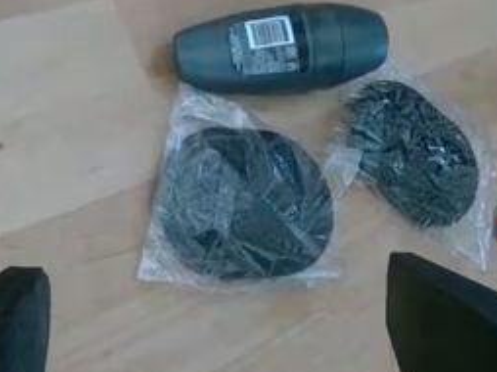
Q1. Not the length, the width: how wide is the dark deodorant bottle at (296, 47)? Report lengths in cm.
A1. 4.2 centimeters

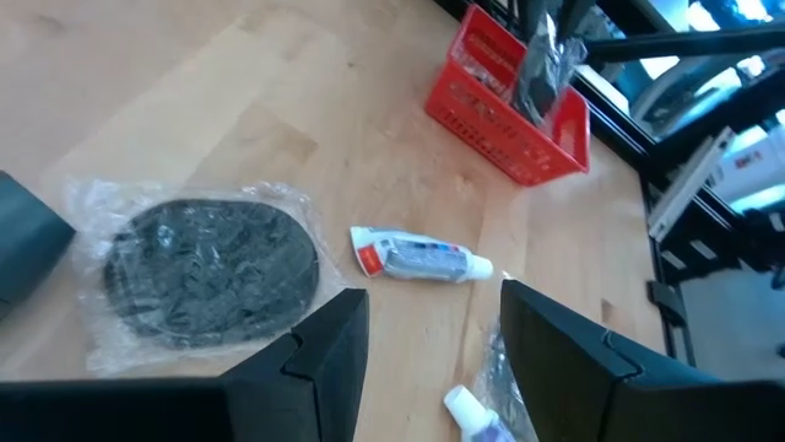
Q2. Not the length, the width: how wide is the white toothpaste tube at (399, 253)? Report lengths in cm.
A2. 2.6 centimeters

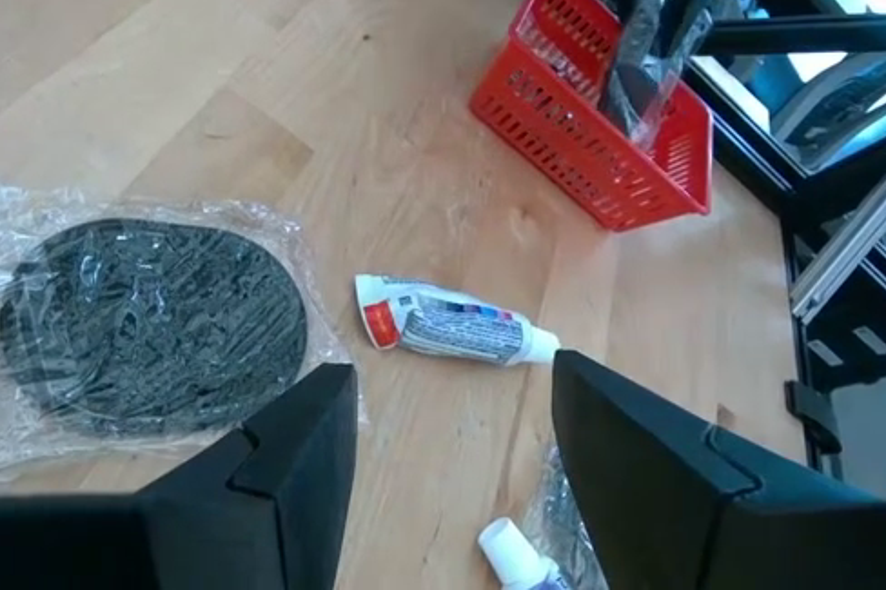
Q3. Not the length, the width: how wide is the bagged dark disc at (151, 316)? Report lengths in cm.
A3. 9.7 centimeters

